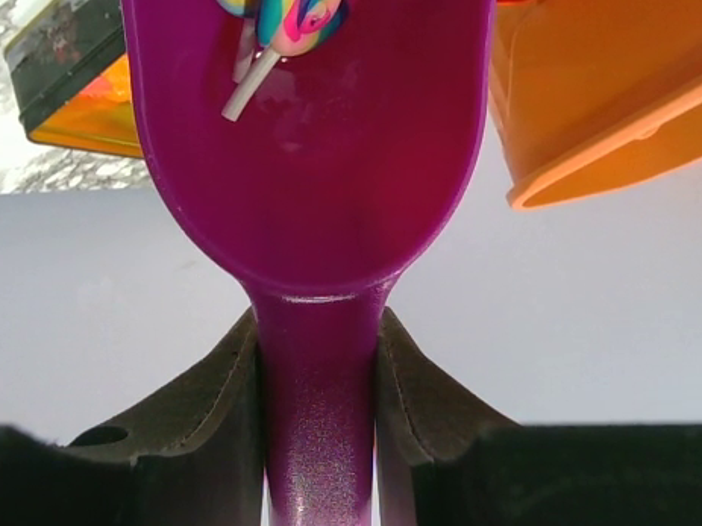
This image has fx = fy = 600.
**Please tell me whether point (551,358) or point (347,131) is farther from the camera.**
Point (551,358).

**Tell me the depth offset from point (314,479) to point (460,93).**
-20 mm.

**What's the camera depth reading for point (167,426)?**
76 mm.

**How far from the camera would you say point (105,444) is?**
66 mm.

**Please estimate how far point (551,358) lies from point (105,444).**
661 mm.

